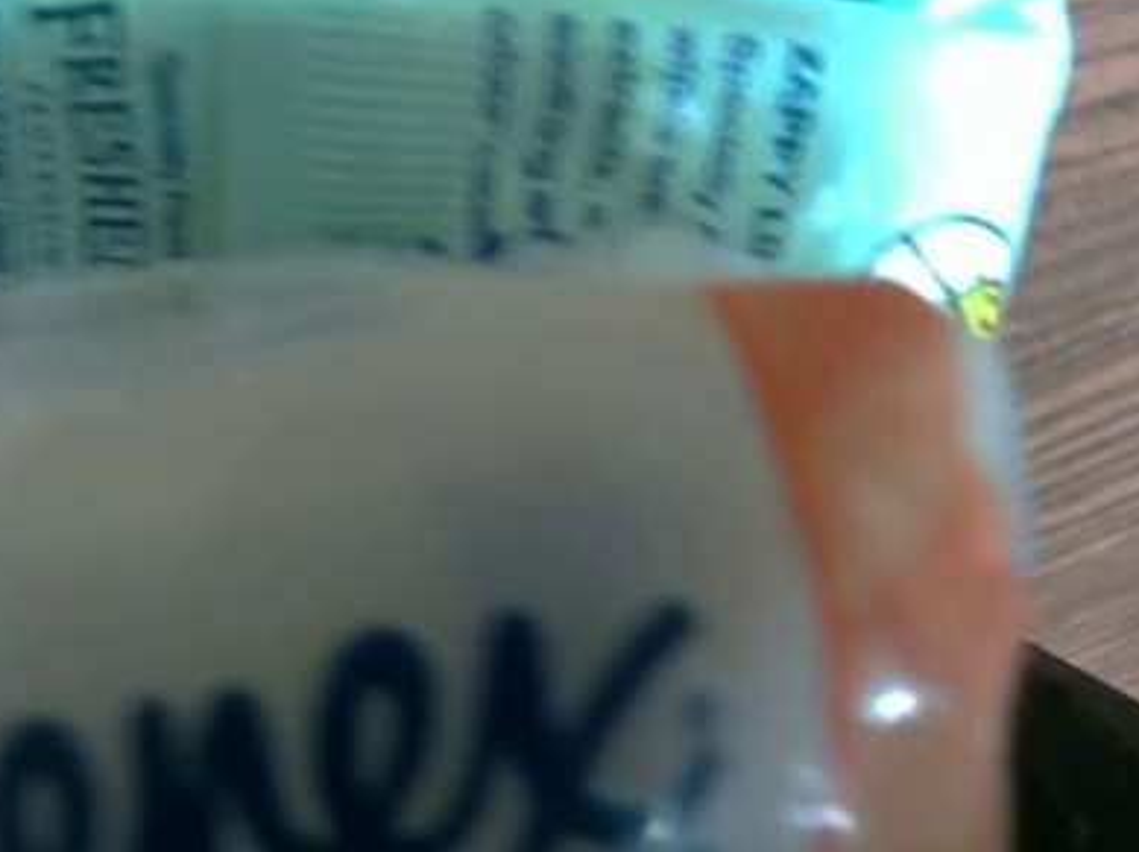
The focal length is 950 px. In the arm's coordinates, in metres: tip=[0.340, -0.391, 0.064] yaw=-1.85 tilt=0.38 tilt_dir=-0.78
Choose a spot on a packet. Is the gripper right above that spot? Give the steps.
Packet: at (60, 48)
Going straight down, the gripper lands at: (380, 531)
Gap right in the picture ≈ -0.044 m
Gap up in the picture ≈ 0.070 m
Picture right, in the arm's axes = (cos(yaw), sin(yaw)) = (cos(-1.85), sin(-1.85)) = (-0.276, -0.961)
Picture up, in the arm's axes = (-sin(yaw), cos(yaw)) = (0.961, -0.276)
Move = gap right × picture right + gap up × picture up = -0.044 × (-0.276, -0.961) + 0.070 × (0.961, -0.276) = (0.079, 0.023) m
Target = tip + move = (0.340, -0.391) + (0.079, 0.023) = (0.419, -0.368) m
Length of the move = √(0.079² + 0.023²) = 0.082 m
Lined up (within 0.02 m)? 0.082 ≥ 0.02, so no
